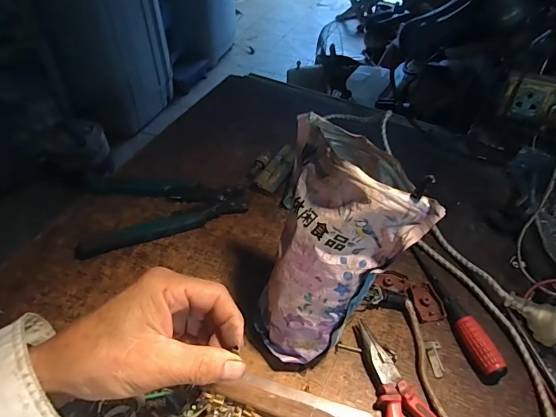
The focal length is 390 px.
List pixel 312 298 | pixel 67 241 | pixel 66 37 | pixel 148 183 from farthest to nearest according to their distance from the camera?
pixel 66 37 → pixel 148 183 → pixel 67 241 → pixel 312 298

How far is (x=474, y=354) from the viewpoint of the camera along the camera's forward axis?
1.125 ft

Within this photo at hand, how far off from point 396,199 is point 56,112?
1.819m

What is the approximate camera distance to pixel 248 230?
0.447 m

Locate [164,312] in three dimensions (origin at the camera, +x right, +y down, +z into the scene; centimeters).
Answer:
(-7.6, 7.0, 26.3)

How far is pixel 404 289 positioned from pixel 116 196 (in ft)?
1.125

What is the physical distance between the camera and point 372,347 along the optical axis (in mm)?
342

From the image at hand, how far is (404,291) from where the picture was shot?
39.9cm

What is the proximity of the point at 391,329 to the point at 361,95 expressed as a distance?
1.824m

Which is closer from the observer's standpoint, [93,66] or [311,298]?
[311,298]

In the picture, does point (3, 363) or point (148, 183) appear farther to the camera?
point (148, 183)

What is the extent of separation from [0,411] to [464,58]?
2.041 metres

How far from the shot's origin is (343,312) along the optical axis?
295 millimetres

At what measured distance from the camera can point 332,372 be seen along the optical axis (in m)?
0.340

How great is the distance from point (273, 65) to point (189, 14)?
0.603m

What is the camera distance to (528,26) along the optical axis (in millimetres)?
467

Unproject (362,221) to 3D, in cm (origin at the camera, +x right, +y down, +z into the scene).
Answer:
(5.6, 0.9, 25.2)

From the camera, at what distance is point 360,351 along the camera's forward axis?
1.151 ft

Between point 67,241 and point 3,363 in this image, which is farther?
point 67,241

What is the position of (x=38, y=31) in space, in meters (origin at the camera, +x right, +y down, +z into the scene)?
(-0.860, -0.636, 1.469)

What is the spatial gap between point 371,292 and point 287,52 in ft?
8.697

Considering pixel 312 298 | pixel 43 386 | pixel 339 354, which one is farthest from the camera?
pixel 339 354

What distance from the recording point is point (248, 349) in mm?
350
